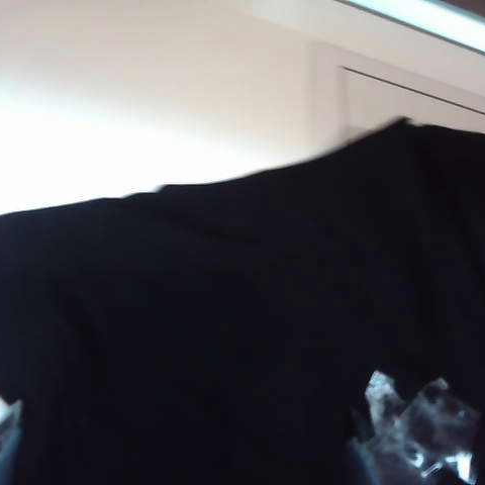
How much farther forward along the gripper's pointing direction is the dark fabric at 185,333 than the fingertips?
1.4in
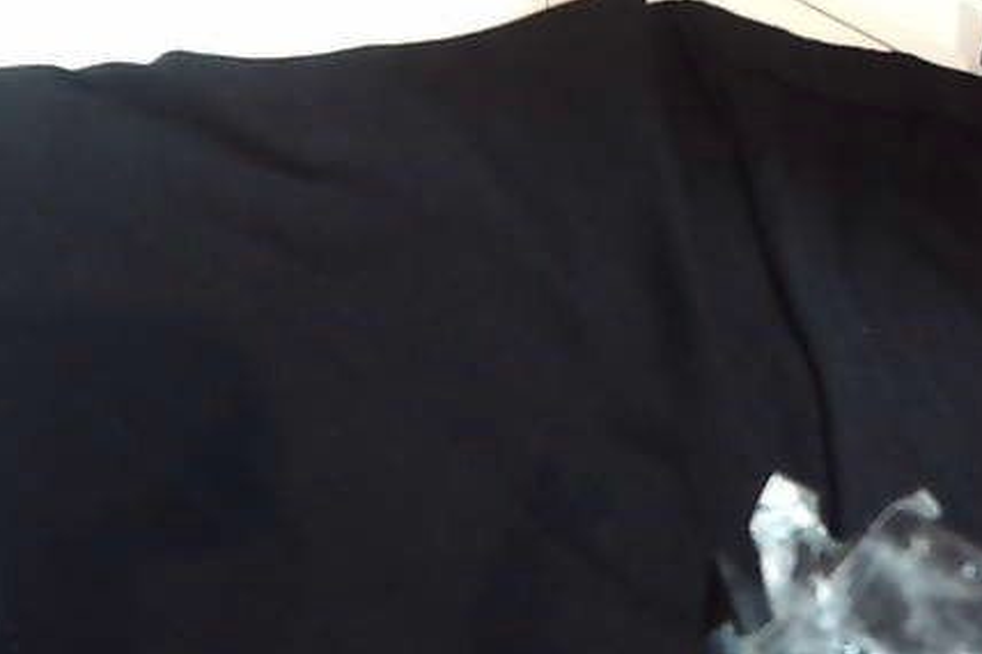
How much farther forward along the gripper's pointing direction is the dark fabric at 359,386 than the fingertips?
2.0in
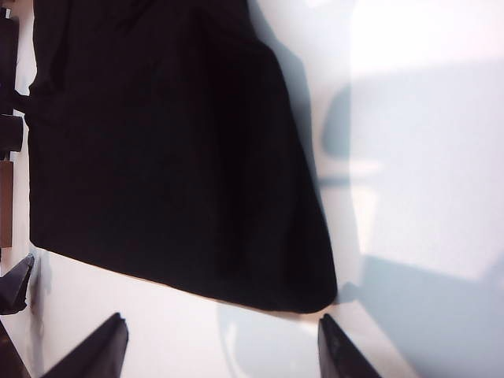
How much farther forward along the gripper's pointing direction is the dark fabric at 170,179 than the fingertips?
4.9in
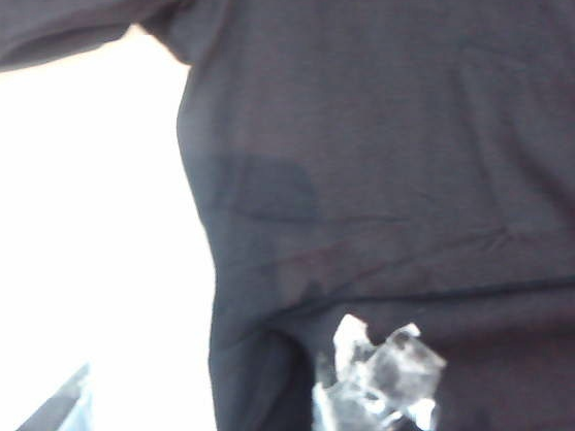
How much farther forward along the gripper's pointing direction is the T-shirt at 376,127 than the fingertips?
4.0in
